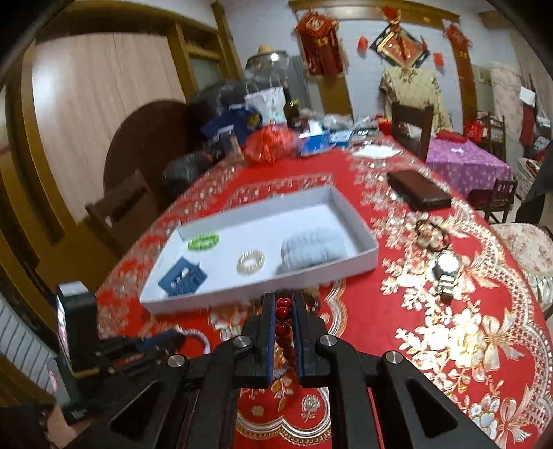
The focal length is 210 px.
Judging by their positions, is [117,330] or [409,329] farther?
[117,330]

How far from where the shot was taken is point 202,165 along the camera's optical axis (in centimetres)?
104.9

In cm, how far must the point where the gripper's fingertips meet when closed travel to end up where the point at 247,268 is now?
18.4

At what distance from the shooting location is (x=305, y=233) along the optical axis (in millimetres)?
258

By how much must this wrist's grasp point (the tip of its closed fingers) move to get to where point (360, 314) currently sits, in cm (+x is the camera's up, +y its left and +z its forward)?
(-3.7, -8.7, 7.9)

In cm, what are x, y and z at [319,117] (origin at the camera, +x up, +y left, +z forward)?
(67.6, -21.7, 97.2)

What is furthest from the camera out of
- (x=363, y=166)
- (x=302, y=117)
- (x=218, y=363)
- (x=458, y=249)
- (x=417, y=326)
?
(x=302, y=117)

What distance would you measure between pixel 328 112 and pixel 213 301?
9.251ft

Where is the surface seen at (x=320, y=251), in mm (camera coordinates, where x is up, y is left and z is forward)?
(-7, -48, 239)

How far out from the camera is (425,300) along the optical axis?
0.627ft

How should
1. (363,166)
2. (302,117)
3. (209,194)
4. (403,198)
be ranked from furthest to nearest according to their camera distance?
(302,117)
(209,194)
(363,166)
(403,198)

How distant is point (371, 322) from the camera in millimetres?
196

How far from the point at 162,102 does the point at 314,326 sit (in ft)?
5.60

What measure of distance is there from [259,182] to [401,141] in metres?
0.66

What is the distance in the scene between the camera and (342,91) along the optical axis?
2.09 metres

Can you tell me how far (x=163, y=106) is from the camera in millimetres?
1123

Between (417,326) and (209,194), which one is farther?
(209,194)

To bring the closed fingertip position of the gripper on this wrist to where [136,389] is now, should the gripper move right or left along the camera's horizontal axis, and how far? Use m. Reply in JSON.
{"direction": "left", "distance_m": 0.046}

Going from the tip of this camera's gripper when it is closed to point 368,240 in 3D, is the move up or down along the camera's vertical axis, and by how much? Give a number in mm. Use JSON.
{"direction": "up", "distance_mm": 43}

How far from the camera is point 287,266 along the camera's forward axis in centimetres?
24.6

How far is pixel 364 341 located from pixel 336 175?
44.4 cm

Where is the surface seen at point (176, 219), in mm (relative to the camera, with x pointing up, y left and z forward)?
(76, 297, 567)

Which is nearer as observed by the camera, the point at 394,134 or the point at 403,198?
the point at 403,198

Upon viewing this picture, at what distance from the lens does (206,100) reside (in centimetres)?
114.0

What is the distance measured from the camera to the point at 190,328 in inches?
9.68

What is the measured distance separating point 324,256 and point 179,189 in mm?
928

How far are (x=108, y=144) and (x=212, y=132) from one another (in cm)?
65.6
